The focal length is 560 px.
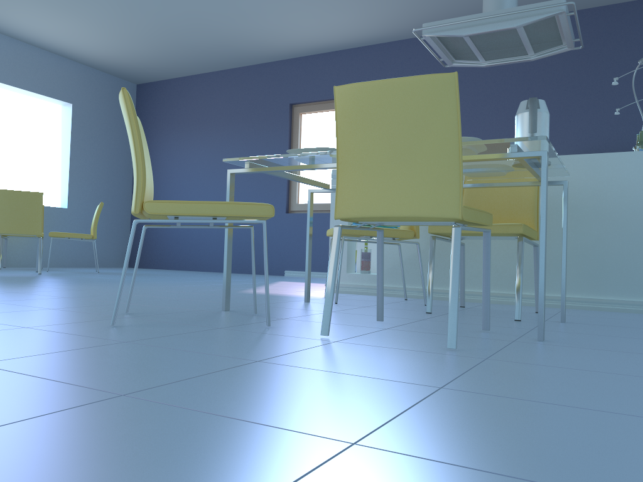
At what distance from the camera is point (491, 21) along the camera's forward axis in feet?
10.3

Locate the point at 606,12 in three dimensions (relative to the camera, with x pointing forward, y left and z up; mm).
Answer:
(4842, -2476, 1985)

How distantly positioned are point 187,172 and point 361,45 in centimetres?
271

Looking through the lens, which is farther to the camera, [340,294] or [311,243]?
[340,294]

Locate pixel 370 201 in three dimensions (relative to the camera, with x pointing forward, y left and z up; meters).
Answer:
(1.52, -0.13, 0.11)

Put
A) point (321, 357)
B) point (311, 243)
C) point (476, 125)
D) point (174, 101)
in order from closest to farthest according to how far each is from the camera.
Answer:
point (321, 357) → point (311, 243) → point (476, 125) → point (174, 101)

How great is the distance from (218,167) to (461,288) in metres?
4.71

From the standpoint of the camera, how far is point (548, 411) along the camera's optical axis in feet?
2.74

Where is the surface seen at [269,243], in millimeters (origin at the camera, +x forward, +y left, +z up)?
(6436, 606, -33)

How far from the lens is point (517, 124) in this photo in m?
2.02

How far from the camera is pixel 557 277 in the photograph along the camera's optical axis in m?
2.91

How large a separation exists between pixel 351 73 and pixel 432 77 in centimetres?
481

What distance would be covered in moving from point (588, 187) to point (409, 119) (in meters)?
1.80

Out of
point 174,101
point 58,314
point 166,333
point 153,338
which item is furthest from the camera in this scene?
point 174,101

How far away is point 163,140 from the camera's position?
24.0 ft

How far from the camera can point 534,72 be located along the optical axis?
5.11 meters

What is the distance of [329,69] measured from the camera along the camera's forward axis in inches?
242

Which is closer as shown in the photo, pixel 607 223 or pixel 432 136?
pixel 432 136

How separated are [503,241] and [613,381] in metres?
2.04

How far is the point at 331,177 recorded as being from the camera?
8.17ft

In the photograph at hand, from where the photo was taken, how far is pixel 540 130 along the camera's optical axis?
1.97 metres

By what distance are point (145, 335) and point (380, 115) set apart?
85cm

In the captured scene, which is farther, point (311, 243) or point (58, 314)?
point (311, 243)
